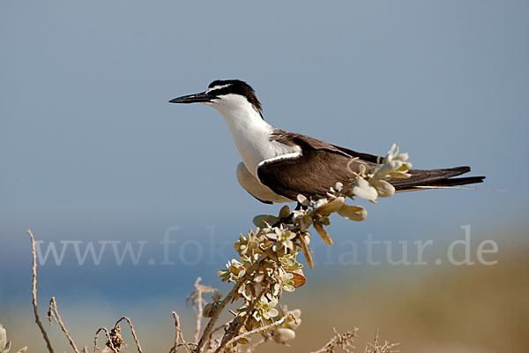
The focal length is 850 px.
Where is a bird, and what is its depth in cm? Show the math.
Pixel: (296, 153)
Edges: (169, 101), (481, 180)
Size in the image = sqrt((481 - 169)**2 + (180 - 101)**2) = 322 px
True size ~ 33.0 cm
Depth = focal length * true size / size in the image = 850 * 33.0 / 322 = 87.1 cm
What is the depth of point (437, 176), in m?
0.839
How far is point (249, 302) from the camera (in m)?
0.590
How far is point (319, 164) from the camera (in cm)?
86.8
